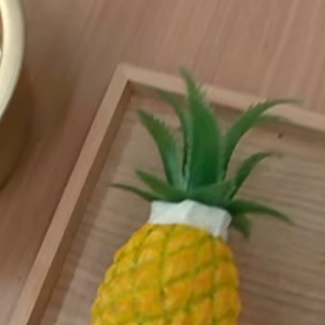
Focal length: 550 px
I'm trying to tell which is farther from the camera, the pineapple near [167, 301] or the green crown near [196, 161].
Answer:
The green crown.
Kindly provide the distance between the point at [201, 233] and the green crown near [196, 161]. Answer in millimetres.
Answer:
About 32 mm.
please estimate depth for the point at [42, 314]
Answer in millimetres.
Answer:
About 255 mm.
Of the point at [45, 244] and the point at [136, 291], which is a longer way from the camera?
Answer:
The point at [45, 244].
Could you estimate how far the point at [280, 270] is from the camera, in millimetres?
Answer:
About 250 mm.
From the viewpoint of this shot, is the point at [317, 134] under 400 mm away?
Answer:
Yep.
